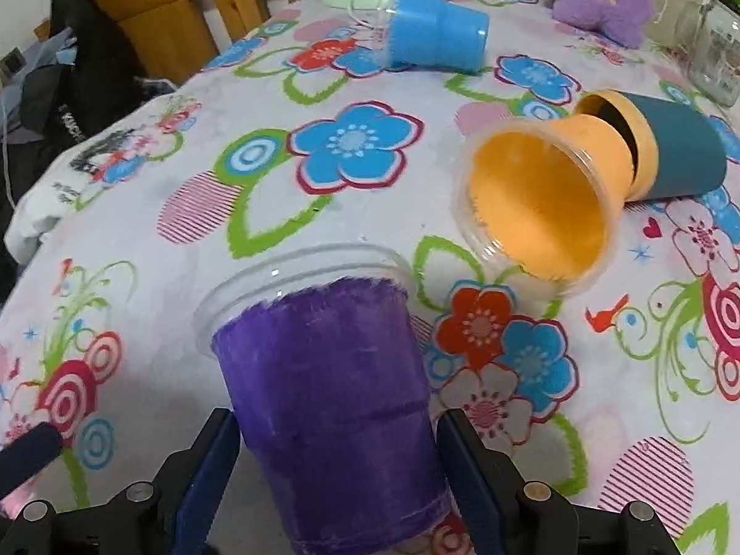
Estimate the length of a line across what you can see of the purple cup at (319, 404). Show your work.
True size ≈ 5.5 cm
Edges: (238, 419), (428, 386)
Apparent size = √((428 - 238)² + (419 - 386)²) = 193 px
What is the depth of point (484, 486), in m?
0.078
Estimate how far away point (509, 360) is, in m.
0.148
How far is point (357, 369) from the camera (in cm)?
9.4
